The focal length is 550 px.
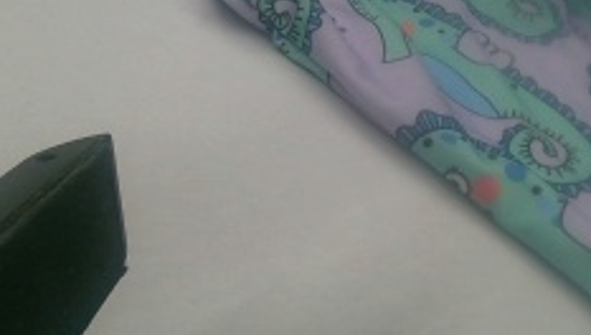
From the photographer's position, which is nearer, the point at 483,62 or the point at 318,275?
the point at 318,275

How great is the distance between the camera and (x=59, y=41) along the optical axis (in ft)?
0.616

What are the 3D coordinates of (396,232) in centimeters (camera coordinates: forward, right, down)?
(15.4, 2.9, 1.8)

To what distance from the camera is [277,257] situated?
14.4cm

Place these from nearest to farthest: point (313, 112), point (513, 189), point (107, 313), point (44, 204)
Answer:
1. point (44, 204)
2. point (107, 313)
3. point (513, 189)
4. point (313, 112)

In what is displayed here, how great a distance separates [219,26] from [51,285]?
150mm

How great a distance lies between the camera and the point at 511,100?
0.195m

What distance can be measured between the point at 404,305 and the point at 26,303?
0.313 ft

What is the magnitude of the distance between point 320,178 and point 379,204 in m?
0.019

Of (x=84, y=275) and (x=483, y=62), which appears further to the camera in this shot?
(x=483, y=62)

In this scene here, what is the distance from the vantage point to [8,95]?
6.64 inches

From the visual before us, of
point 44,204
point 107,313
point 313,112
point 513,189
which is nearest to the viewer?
point 44,204

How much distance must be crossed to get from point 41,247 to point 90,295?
0.015 m

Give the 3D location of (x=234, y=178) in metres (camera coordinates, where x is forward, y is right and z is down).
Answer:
(0.159, -0.017, 0.003)

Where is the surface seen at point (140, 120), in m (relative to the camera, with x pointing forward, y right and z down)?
(0.169, -0.046, -0.014)

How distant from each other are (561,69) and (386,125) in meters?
0.089

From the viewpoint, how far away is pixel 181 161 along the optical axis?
0.161m

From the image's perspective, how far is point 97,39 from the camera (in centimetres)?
19.1

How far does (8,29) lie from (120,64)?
0.132 ft

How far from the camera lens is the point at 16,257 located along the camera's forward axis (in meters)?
0.065

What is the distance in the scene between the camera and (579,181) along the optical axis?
0.175m

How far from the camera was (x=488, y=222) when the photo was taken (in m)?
0.160

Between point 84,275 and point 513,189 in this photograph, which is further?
point 513,189
